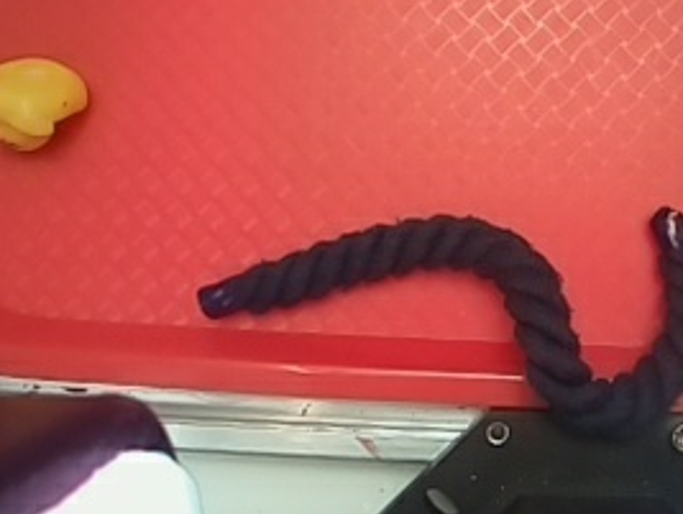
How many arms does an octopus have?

Eight arms

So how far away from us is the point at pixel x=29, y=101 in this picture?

Approximately 297mm.

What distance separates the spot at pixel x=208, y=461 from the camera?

Approximately 310mm.

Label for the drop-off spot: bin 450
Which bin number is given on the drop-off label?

The label gives bin number 450.

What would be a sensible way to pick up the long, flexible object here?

Grip it firmly around the middle of its thick twisted section and lift slowly, since the ends will sag.

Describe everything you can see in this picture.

A dark, thick twisted rope curves across a red surface with a woven-looking texture and hangs over its raised edge. A small, smooth yellow object sits near the left side. Along the bottom are a metallic strip, a black part with screws and a dark rounded shape beside a bright white patch.

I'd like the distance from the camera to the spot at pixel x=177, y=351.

Approximately 297mm.

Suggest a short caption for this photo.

Twisted rope over a red edge

